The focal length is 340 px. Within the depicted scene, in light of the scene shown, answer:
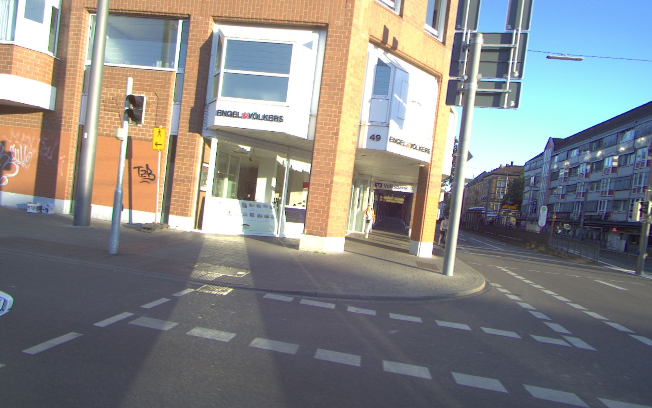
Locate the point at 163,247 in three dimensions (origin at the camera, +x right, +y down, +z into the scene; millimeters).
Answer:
(-3922, 784, 8004)

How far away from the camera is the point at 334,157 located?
9922mm

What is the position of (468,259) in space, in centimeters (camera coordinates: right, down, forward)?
(609, 193, 1448)

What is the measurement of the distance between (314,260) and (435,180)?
665 centimetres

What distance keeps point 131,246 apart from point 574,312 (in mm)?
9612

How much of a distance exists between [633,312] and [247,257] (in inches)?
343

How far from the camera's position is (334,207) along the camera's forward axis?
10039 millimetres

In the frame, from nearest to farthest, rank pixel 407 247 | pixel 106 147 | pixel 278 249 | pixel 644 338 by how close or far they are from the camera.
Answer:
pixel 644 338
pixel 278 249
pixel 106 147
pixel 407 247

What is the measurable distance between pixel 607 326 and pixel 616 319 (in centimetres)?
100

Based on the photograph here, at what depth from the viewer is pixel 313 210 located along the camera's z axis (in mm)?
10035

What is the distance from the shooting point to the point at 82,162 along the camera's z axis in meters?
9.31

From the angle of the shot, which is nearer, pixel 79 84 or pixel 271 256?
pixel 271 256

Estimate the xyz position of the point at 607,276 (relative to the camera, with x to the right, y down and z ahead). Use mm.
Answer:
(11062, 2415, 13239)

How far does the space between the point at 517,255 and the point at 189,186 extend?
55.6 feet

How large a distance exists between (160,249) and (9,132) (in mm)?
8367

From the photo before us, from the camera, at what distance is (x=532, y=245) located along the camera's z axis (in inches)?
1001

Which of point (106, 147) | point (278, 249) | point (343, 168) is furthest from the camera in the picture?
point (106, 147)

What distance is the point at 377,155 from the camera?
11705mm

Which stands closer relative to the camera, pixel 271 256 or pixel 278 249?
pixel 271 256

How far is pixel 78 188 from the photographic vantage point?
934 cm

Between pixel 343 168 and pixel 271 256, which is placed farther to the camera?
pixel 343 168

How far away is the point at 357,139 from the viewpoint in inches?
412

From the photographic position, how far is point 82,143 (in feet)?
36.3
